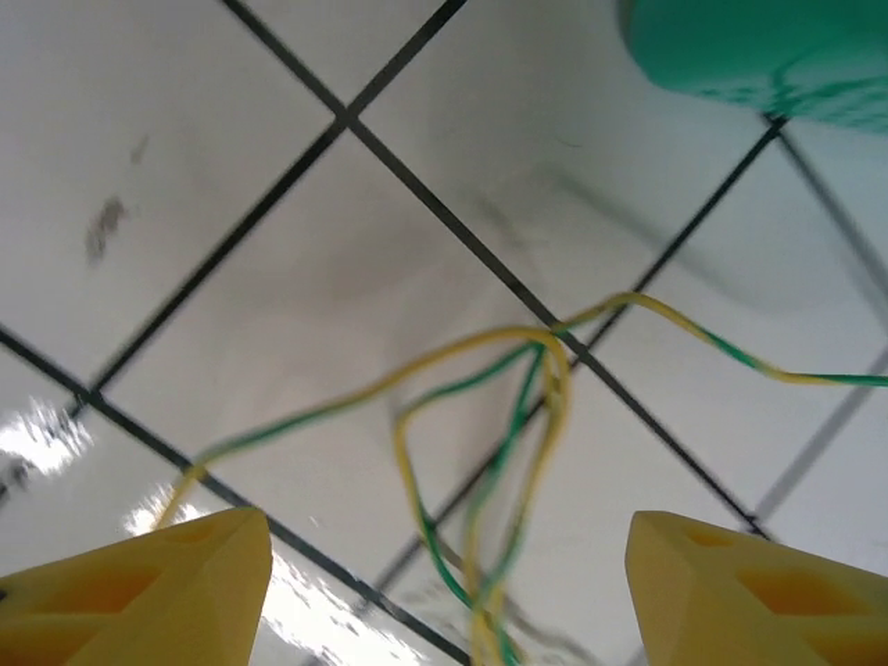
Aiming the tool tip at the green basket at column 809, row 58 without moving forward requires 7 centimeters to the right and 7 centimeters up.
